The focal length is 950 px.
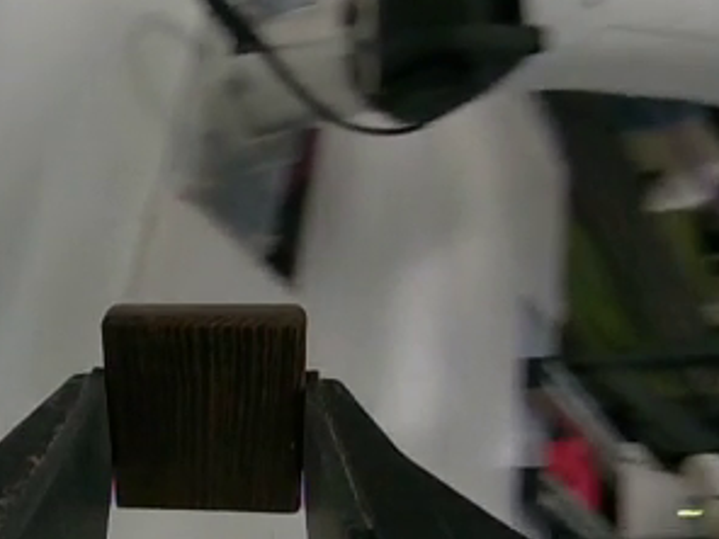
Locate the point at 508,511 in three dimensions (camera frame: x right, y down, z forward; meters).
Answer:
(0.128, 0.210, 0.845)

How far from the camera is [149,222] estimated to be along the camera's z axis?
0.466 m

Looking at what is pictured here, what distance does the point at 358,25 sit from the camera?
493 millimetres

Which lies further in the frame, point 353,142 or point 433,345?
point 433,345

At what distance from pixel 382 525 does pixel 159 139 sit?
1.375 feet

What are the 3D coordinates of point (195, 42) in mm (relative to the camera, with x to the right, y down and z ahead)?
(-91, -126, 522)

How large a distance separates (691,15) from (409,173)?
0.300 meters

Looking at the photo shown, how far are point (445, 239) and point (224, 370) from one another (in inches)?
26.20

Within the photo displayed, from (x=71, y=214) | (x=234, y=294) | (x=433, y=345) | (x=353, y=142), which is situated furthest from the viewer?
(x=433, y=345)

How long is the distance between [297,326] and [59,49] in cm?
33.2

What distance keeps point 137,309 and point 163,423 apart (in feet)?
0.058

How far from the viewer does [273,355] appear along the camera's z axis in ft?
0.455

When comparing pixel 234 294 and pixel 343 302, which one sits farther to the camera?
pixel 343 302

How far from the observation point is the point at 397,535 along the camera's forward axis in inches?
3.29

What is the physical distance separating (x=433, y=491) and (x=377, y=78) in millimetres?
397

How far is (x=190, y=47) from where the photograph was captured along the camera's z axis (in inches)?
20.42

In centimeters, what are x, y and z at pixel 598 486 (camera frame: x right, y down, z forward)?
(25.4, 23.4, 105.4)

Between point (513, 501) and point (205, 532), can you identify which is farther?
point (513, 501)

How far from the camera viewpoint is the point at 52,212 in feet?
1.339

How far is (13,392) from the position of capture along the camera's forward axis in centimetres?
37.4

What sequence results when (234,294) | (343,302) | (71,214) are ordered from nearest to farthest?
(71,214), (234,294), (343,302)

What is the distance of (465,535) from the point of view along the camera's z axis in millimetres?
83

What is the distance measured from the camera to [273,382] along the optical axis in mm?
140
